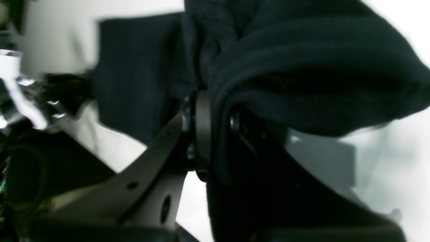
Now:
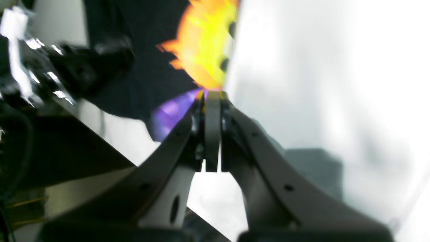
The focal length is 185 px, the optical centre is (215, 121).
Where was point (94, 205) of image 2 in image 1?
on the gripper
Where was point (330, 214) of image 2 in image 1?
on the gripper
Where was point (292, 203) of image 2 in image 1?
on the gripper
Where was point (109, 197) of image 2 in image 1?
on the gripper
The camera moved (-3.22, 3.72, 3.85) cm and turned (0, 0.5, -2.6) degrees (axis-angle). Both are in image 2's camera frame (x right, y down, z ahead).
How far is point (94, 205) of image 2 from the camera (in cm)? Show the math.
In image 1: it moves with the camera, so can't triangulate
Depth ≈ 5.1 cm
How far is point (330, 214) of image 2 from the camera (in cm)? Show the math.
In image 1: it moves with the camera, so can't triangulate
Depth ≈ 5.0 cm
